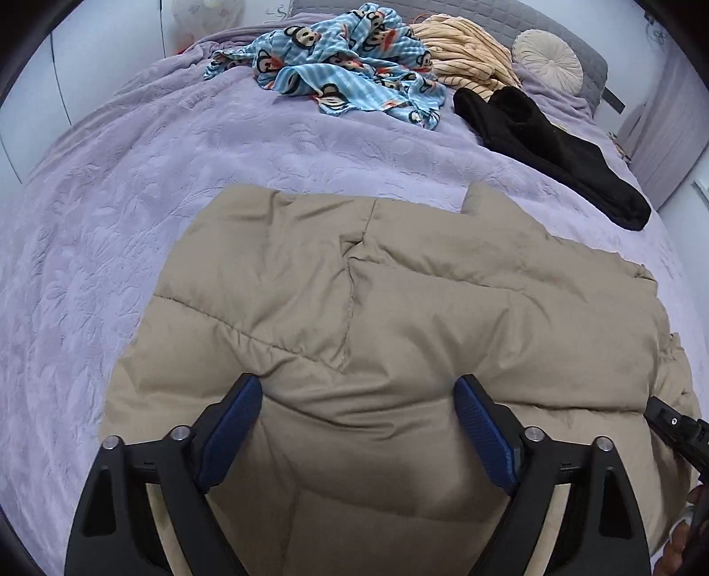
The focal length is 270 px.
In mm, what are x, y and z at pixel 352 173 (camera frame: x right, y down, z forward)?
(-3, -116, 228)

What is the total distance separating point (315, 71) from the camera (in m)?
0.27

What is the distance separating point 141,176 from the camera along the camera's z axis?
21.1cm

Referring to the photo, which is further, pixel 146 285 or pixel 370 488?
pixel 146 285

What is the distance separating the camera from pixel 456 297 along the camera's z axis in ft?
0.37

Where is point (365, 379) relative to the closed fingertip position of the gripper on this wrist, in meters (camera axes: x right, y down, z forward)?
(0.004, -0.007, -0.033)

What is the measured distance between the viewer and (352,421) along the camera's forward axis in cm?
9.3

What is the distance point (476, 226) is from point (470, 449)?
11.6 cm

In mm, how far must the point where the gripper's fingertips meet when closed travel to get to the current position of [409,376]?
39

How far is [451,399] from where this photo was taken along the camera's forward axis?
0.329ft

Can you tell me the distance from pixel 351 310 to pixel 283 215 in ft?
0.24

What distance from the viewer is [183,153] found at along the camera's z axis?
0.23m

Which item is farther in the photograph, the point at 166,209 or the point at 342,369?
the point at 166,209

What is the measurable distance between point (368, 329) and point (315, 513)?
7.8 cm

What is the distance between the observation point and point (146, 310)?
0.11 m

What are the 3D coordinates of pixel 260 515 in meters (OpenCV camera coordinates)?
(-0.037, 0.082, 0.077)

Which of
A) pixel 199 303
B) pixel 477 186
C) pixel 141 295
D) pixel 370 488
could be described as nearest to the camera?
pixel 370 488

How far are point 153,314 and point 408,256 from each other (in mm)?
128

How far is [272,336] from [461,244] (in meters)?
0.10

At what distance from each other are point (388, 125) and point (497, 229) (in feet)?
0.72

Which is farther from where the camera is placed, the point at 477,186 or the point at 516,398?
the point at 477,186

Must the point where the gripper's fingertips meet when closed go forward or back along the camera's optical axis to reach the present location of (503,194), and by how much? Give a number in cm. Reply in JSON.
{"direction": "forward", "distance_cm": 4.6}

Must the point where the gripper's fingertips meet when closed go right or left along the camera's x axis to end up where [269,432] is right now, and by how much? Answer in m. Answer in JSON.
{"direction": "left", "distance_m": 0.033}

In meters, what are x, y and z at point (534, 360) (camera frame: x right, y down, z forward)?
(0.078, 0.025, 0.100)

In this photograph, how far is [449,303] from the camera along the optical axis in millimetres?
111

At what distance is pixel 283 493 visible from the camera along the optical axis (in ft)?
0.28

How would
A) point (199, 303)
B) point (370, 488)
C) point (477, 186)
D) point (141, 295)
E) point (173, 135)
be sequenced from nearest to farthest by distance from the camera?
1. point (370, 488)
2. point (199, 303)
3. point (141, 295)
4. point (477, 186)
5. point (173, 135)
